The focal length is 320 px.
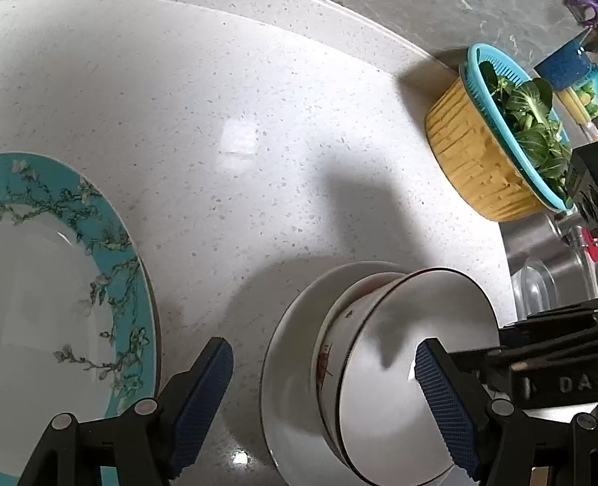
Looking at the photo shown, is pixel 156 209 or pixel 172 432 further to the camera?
pixel 156 209

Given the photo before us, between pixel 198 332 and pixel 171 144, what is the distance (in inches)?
6.07

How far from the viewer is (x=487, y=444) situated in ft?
0.184

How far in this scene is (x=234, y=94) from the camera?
294 millimetres

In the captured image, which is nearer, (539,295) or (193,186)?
(193,186)

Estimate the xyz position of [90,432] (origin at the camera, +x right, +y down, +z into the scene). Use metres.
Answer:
(-0.060, 0.051, 0.062)

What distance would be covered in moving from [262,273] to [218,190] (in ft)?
0.248

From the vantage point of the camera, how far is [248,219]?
0.248 metres

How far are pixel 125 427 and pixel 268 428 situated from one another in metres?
0.094

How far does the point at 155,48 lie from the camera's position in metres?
0.274

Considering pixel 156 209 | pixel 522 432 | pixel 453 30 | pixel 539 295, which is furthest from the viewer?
pixel 539 295

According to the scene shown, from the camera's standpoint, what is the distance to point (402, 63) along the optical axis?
0.427 m

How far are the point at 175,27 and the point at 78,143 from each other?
0.204 m

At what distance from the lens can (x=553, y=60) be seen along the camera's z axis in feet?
1.200

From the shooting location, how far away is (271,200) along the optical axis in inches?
10.38

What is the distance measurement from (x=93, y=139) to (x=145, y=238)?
104mm

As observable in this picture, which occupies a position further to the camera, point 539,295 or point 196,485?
point 539,295

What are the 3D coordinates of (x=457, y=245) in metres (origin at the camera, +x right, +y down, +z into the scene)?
(0.196, 0.001, 0.358)

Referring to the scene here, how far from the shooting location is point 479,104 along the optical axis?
1.014 ft

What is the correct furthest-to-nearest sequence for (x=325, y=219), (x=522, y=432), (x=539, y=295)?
(x=539, y=295)
(x=325, y=219)
(x=522, y=432)

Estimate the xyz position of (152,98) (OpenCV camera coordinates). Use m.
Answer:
(-0.138, -0.135, 0.251)

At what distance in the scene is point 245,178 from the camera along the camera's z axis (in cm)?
26.2

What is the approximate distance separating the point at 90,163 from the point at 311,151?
20.5cm
